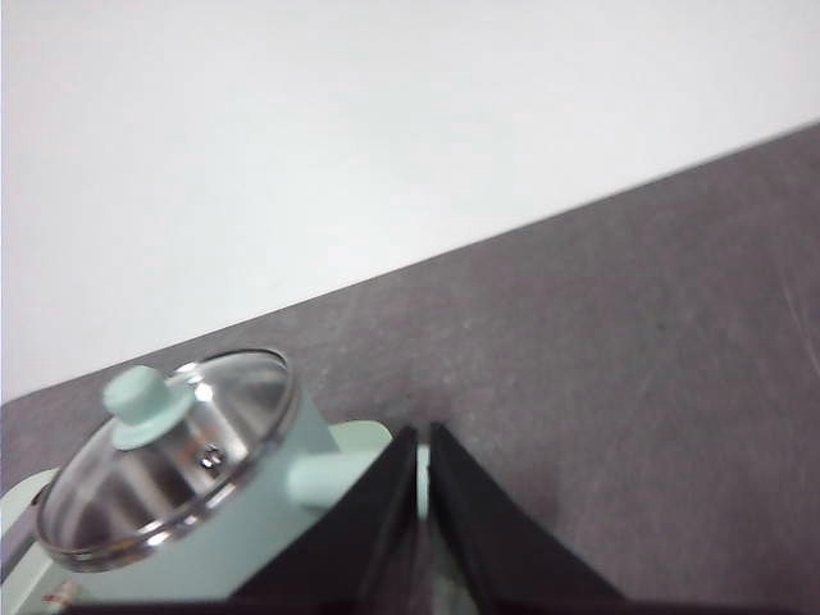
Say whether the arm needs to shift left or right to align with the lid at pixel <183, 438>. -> Left.
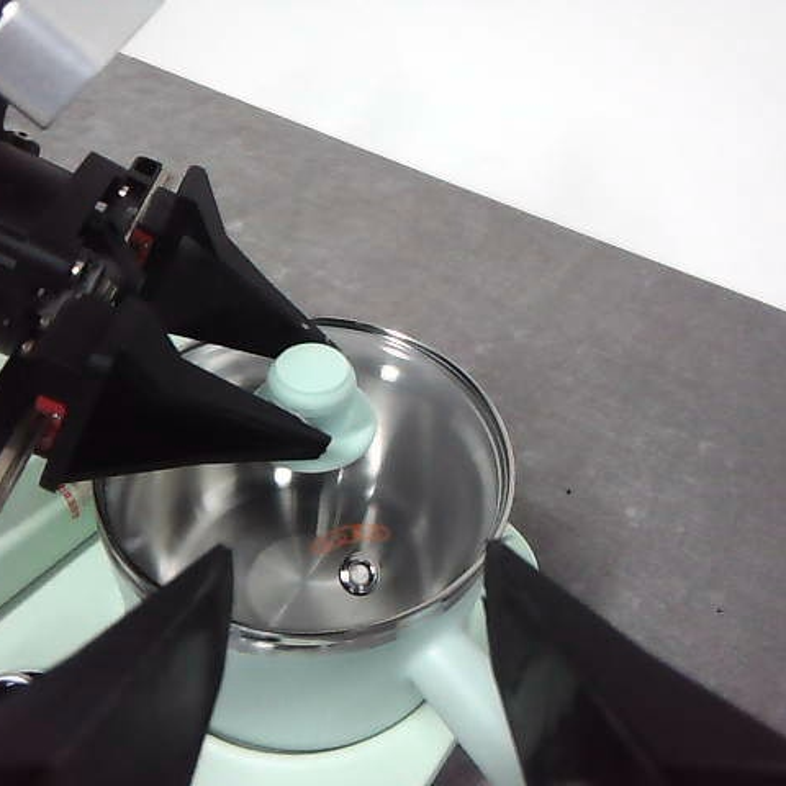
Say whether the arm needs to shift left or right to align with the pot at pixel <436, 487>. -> Right.
